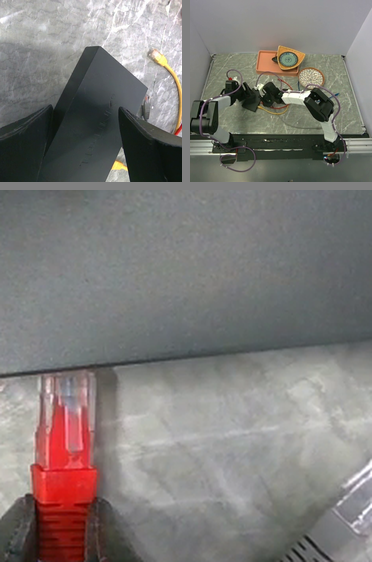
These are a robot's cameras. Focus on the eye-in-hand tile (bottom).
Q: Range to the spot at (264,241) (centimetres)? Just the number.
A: 12.0
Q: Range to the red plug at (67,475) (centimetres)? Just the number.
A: 13.2
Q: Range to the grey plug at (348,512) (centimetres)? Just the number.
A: 13.7
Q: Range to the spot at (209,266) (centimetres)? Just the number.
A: 12.0
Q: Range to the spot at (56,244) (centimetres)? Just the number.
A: 11.9
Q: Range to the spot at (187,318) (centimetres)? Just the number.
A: 12.0
